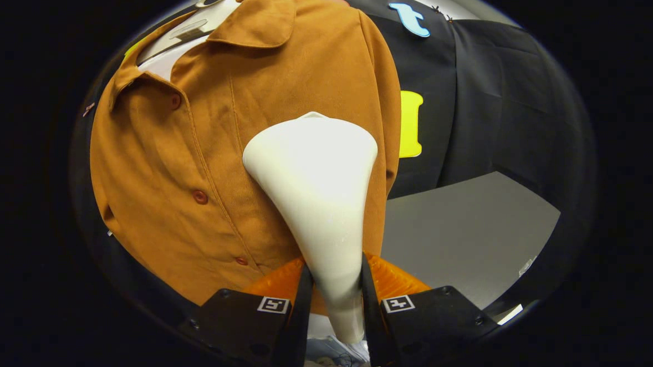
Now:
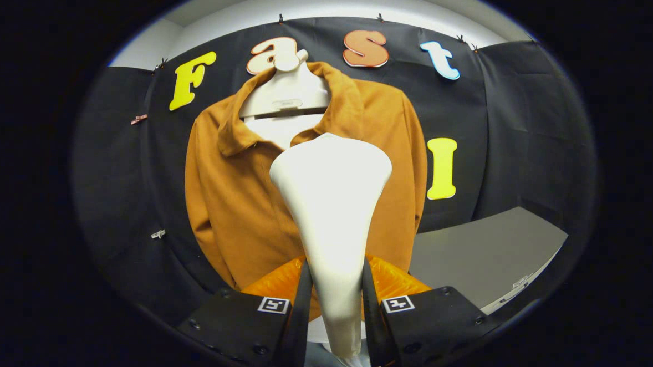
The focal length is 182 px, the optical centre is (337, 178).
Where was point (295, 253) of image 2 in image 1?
[202, 240]
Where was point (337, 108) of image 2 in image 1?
[250, 11]
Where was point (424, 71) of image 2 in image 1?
[390, 25]
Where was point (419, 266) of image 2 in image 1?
[390, 250]
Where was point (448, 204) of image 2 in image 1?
[414, 164]
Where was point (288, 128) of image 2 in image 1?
[179, 51]
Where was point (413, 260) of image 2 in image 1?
[384, 239]
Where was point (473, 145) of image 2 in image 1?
[439, 101]
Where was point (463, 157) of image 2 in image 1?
[429, 113]
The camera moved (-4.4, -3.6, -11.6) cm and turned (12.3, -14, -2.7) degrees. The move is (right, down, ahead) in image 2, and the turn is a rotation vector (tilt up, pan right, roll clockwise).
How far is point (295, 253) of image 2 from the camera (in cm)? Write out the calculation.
Same point in image 1: (202, 240)
Lens distortion: too large to triangulate
Estimated depth ~ 26.7 cm
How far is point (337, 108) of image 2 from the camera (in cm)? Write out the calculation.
Same point in image 1: (250, 11)
Lens distortion: too large to triangulate
Estimated depth ~ 22.0 cm
